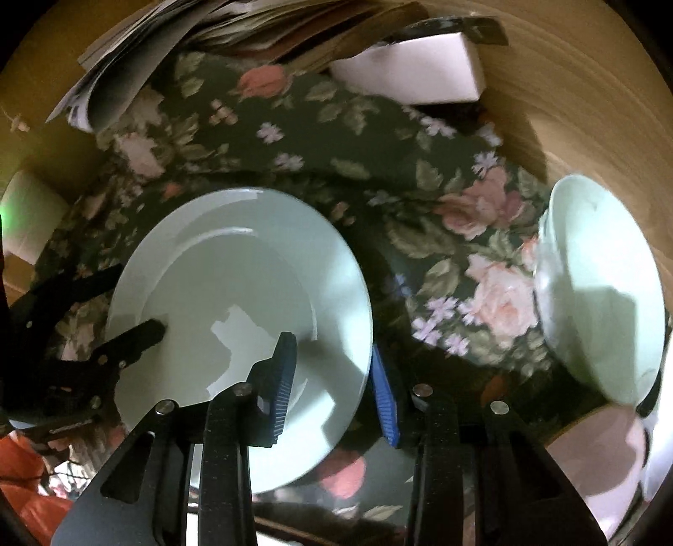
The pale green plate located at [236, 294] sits 148 millimeters from the camera.
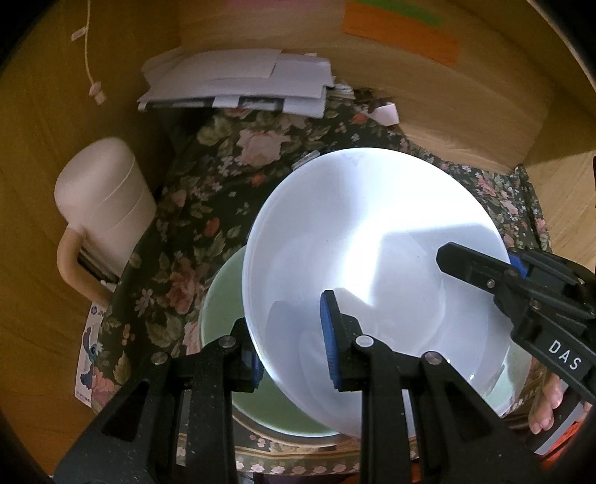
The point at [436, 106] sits 315 millimeters from the camera.
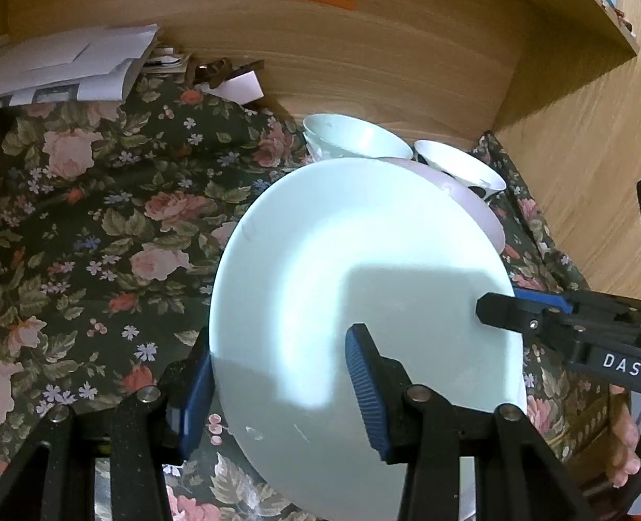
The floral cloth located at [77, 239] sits 217 millimeters from the camera.
